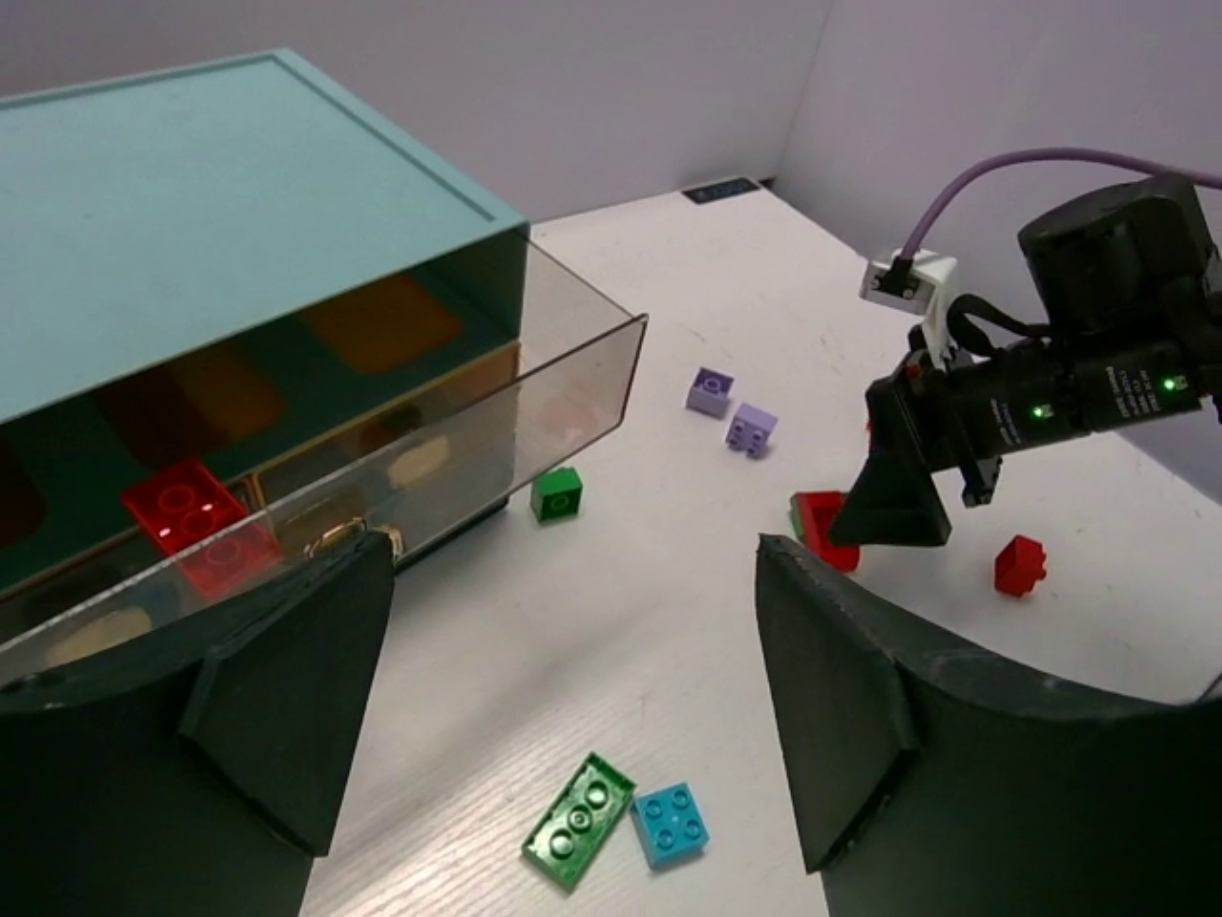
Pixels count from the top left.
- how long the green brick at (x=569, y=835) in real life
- 0.064 m
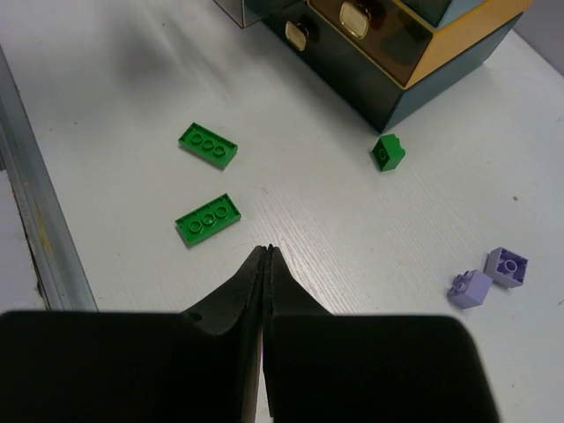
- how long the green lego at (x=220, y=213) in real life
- 0.063 m
